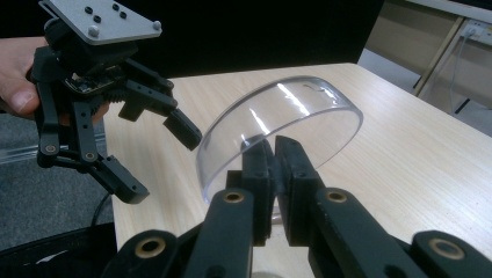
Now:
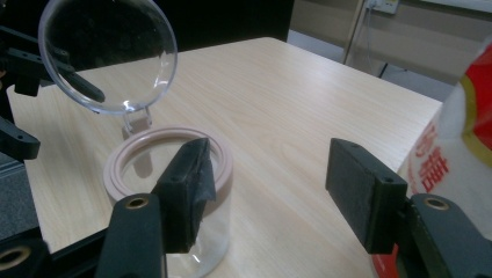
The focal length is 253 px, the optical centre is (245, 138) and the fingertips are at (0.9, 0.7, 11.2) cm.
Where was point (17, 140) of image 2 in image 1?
[131, 191]
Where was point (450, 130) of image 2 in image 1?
out of view
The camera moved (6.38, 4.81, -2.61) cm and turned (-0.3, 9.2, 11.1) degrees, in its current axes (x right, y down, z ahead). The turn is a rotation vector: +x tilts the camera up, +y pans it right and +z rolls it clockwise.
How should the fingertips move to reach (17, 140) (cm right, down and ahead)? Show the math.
In image 1: (131, 191)
Lens distortion: small
Corrected for the turn = (131, 191) rotated by (0.3, -9.2, -11.1) degrees = (92, 221)
Shift in y = 221 − 140 = 81 px
Pixels from centre = 221 − 138 = 83 px
Depth = (focal length × move down − pixels from centre × move ahead) ÷ shift = (253 × 4.81 − 83 × (-2.61)) ÷ 81 = (1216.93 − (-216.63)) ÷ 81 = 1433.56 ÷ 81 = 17.7 cm
Right of the camera ≈ -16.1 cm
Down from the camera ≈ 0.1 cm
From the fingertips = (right, down, depth) − fingertips = (-16.1, 0.1, 17.7) − (0.9, 0.7, 11.2) = (-17.0, -0.6, 6.5) cm
Between the fingers? no
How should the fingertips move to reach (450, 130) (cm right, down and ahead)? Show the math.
In image 1: out of view, so can't triangulate
Estimated depth ≈ 14.4 cm
Right of the camera = (x − centre x) × depth ÷ focal length = (450 − 245) × 14.4 ÷ 253 = 11.7 cm
Down from the camera = (y − centre y) × depth ÷ focal length = (130 − 138) × 14.4 ÷ 253 = -0.5 cm
From the fingertips = (right, down, depth) − fingertips = (11.7, -0.5, 14.4) − (0.9, 0.7, 11.2) = (10.8, -1.2, 3.2) cm
Between the fingers? no
